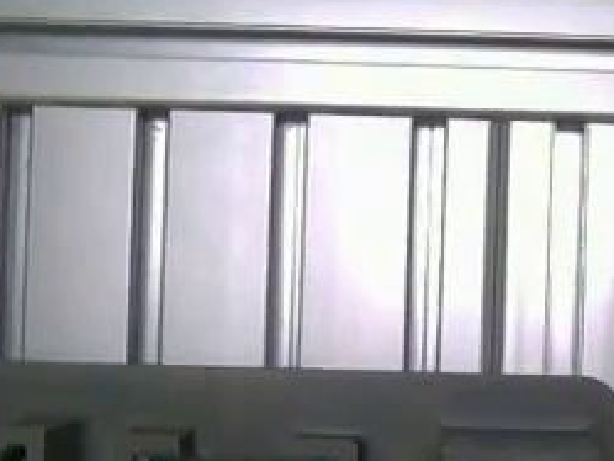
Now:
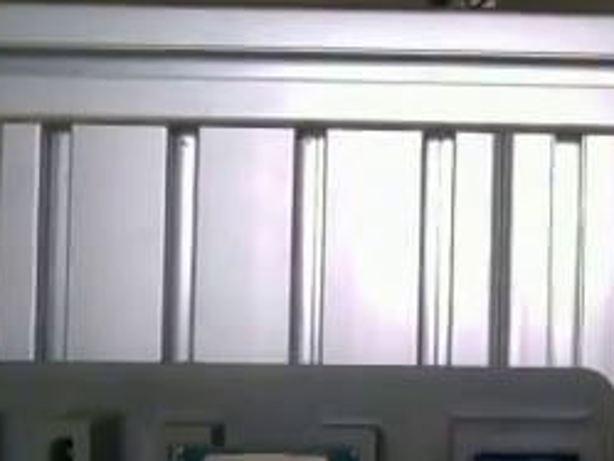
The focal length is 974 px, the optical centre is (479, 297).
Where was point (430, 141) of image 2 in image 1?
[420, 129]
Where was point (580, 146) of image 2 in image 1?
[583, 136]
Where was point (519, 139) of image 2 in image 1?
[516, 127]
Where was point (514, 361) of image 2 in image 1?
[508, 367]
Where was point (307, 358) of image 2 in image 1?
[284, 361]
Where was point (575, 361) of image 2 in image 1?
[576, 368]
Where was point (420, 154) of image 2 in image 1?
[409, 142]
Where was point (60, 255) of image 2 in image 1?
[19, 247]
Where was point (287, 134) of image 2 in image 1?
[265, 119]
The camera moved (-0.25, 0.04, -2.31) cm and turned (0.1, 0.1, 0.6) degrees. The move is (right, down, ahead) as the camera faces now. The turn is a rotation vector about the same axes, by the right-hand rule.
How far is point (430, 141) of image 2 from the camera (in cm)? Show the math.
In image 1: (420, 129)
Lens distortion: small
Without the rotation = (420, 129) rotated by (-0.1, -0.1, -0.6) degrees = (417, 131)
Disparity in x = 417 - 430 = -13 px
Pixels from centre = 417 - 479 = -62 px
Depth = (focal length × move right - pixels from centre × move ahead) / disparity = (974 × (-0.25) - (-62) × (-2.31)) / (-13) = (-243.5 - 143.22) / (-13) = -386.72 / (-13) = 29.7 cm
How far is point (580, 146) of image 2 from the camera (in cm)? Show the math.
In image 1: (583, 136)
Lens distortion: small
Without the rotation = (583, 136) rotated by (-0.1, -0.1, -0.6) degrees = (580, 137)
Disparity in y = 137 - 146 = -9 px, too small to triangulate
Depth ≈ 30.2 cm
